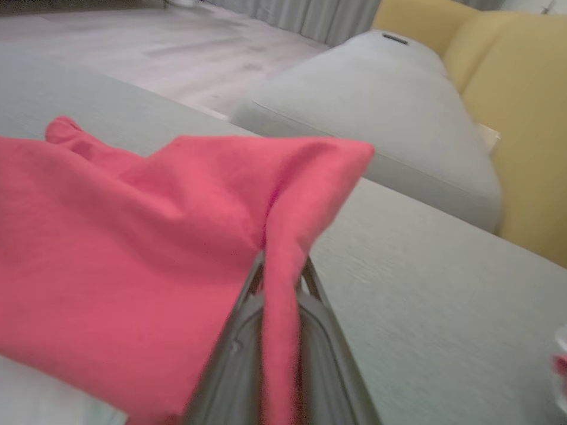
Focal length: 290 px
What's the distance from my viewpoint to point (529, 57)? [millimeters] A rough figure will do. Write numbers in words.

eight hundred sixteen millimetres

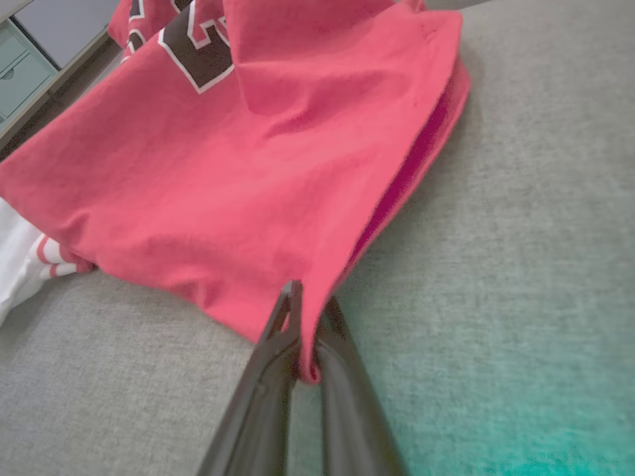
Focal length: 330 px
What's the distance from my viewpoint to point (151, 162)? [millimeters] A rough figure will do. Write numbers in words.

one hundred fifty-six millimetres

